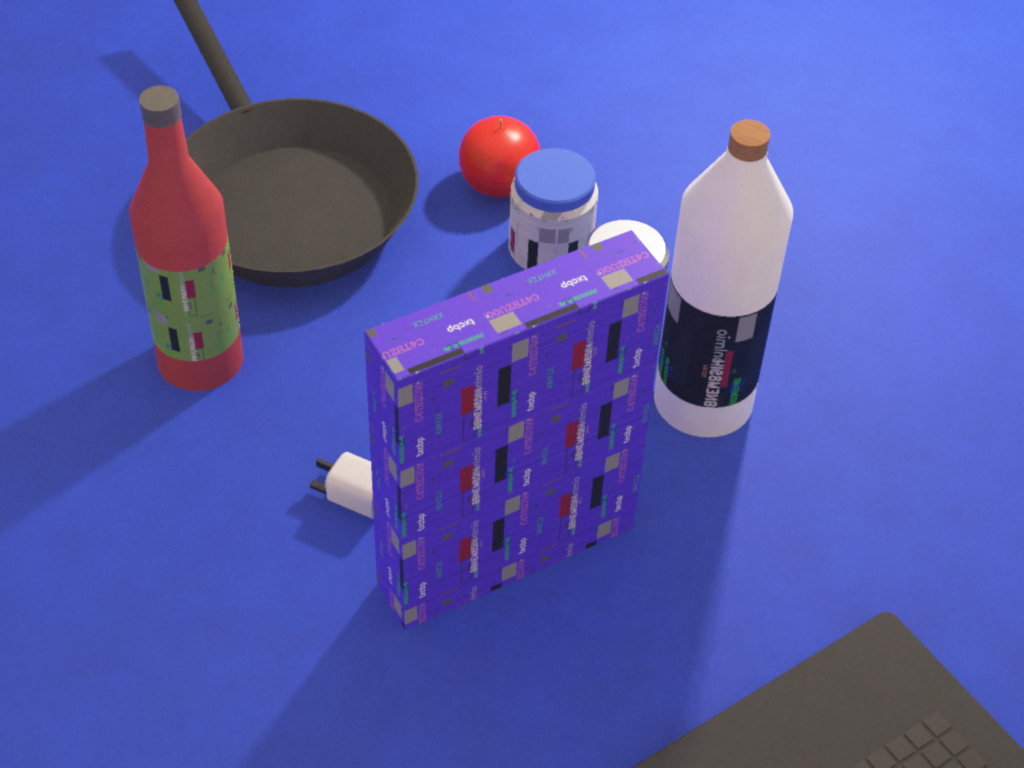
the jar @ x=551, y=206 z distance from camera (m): 1.6
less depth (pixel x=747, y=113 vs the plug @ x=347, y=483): plug @ x=347, y=483
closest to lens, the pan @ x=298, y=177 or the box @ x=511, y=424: box
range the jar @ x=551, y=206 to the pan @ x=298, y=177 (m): 0.3
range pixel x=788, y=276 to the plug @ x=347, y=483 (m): 0.5
